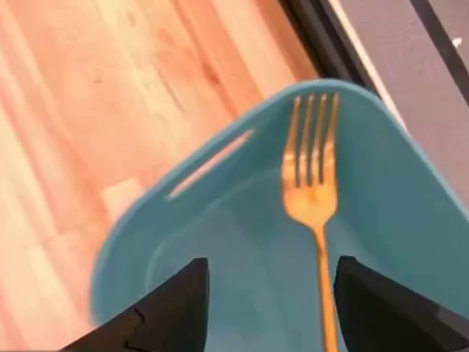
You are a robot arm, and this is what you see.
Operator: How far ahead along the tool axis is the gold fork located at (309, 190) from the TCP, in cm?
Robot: 8.9 cm.
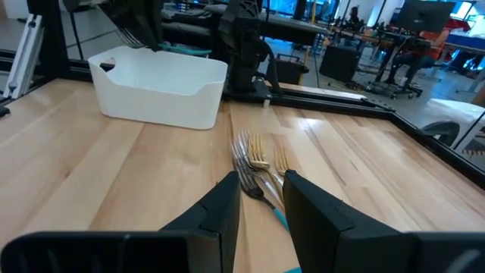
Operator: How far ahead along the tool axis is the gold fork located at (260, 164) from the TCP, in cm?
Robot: 19.5 cm.
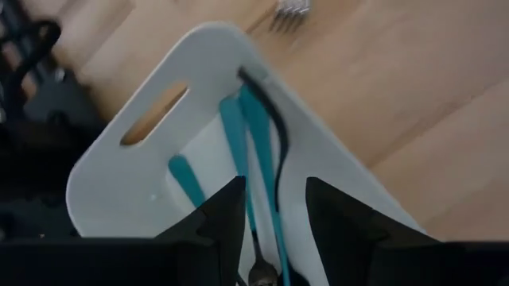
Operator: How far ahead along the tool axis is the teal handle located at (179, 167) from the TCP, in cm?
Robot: 9.6 cm.
